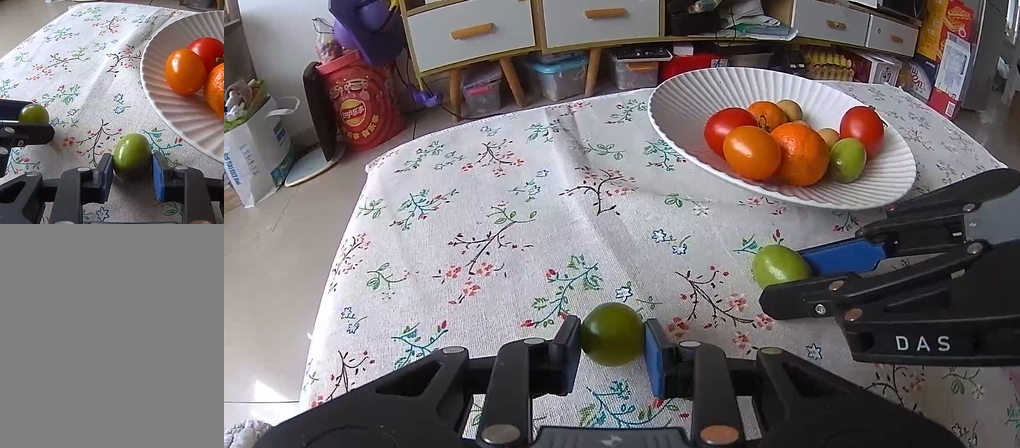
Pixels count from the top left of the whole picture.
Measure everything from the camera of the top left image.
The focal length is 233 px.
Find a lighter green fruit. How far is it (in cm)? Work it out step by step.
Pixel: (132, 156)
Opposite edges: (112, 156), (151, 156)
Apparent size = 151 - 112 = 39 px
Actual size ≈ 2.4 cm
Distance = focal length * actual size / apparent size = 233 * 2.4 / 39 = 14.3 cm
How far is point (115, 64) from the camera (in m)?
0.250
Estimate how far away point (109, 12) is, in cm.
36.6
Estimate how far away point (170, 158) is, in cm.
16.9
